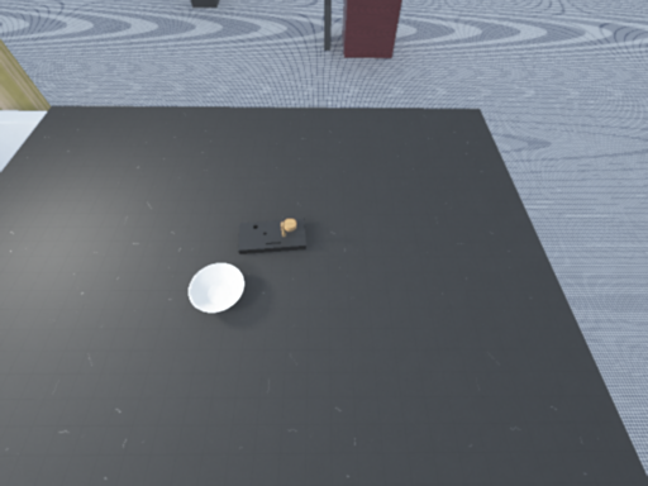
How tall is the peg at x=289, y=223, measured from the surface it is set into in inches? 0.4 inches
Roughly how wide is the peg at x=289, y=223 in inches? 1.1 inches
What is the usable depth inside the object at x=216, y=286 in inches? 1.1 inches
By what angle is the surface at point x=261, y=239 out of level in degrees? 2°
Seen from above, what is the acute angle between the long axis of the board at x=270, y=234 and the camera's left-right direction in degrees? 6°
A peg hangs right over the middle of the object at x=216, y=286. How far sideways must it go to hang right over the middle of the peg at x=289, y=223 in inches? 8.3 inches
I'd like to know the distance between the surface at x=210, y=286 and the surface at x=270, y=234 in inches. 6.6 inches
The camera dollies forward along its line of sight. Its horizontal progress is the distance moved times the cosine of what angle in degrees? 56°
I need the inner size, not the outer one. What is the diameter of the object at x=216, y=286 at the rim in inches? 4.0 inches
